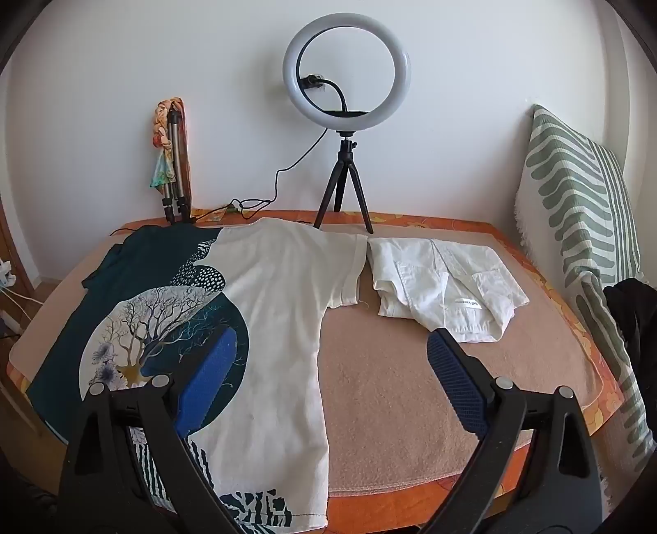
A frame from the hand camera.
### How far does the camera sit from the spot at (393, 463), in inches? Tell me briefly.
Depth: 6.8in.

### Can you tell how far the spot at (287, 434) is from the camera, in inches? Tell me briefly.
7.8in, roughly.

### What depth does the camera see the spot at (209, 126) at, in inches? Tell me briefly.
Looks like 20.4in.

